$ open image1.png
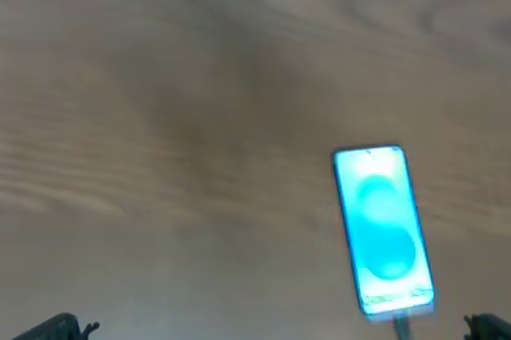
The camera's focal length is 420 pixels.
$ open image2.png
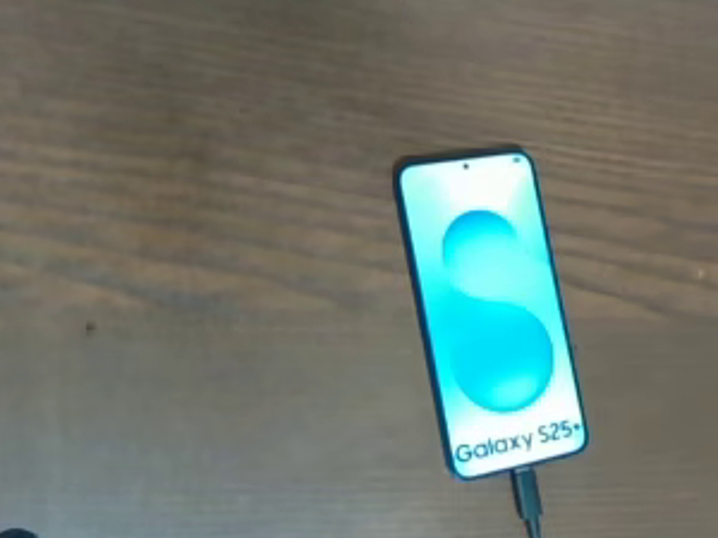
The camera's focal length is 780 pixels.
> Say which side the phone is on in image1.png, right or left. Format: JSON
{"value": "right"}
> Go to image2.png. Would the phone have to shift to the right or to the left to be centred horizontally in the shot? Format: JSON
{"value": "left"}
